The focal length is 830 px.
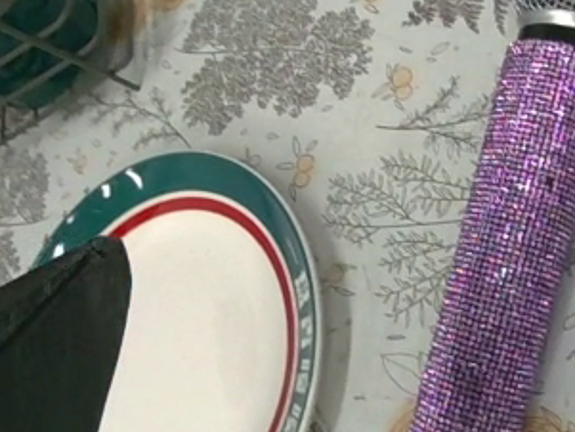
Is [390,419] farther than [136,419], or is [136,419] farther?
[136,419]

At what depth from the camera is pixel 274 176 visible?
0.402 metres

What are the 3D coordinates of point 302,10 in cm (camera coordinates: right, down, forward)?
(0.8, -10.6, 42.3)

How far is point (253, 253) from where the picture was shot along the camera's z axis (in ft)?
1.260

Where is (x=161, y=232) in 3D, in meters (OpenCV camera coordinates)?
(-0.062, 0.007, 0.426)

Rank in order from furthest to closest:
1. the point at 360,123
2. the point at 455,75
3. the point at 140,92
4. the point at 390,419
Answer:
the point at 140,92 → the point at 360,123 → the point at 455,75 → the point at 390,419

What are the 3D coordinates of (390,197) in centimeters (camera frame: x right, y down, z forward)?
(4.6, -0.8, 35.9)

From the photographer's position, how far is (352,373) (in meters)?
0.346

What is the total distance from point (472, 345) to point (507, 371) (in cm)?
1.4

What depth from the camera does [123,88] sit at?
49.2cm

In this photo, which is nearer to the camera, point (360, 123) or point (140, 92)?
point (360, 123)

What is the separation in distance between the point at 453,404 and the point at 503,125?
0.098 m

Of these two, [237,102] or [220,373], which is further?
[237,102]

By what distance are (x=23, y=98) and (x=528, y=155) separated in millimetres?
310

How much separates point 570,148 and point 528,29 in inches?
1.89

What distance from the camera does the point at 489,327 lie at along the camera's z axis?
0.279 m

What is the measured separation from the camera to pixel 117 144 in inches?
18.89

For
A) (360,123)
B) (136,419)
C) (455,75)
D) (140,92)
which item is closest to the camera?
(455,75)

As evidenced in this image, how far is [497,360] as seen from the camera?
0.909 feet

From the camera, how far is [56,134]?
515 millimetres

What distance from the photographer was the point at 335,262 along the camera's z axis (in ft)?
1.204

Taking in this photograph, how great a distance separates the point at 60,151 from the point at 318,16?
18.9cm

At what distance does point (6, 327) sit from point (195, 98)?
355 millimetres
